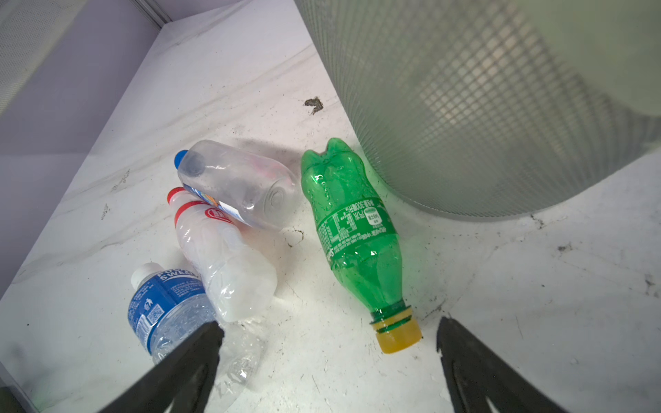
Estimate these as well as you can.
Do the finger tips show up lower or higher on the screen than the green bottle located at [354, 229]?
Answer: Lower
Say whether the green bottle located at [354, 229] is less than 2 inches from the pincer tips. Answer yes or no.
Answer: No
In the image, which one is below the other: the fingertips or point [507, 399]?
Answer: Point [507, 399]
